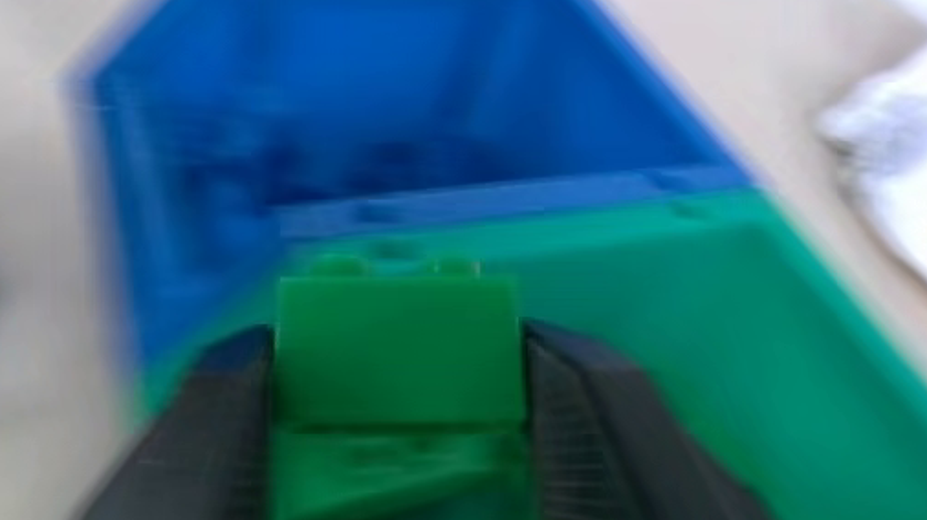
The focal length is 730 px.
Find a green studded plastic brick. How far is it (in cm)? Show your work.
Location: (398, 350)
Edges: (399, 275), (399, 425)
Size in the image = 425 - 275 = 150 px
True size ~ 1.9 cm
Depth = focal length * true size / size in the image = 730 * 1.9 / 150 = 9.2 cm
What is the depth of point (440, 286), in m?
0.095
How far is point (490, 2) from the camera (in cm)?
24.5
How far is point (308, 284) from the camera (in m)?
0.095
